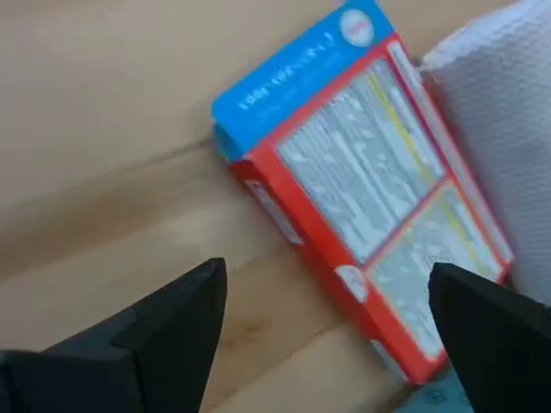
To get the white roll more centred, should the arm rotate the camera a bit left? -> No
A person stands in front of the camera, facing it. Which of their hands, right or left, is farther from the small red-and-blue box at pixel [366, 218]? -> Right
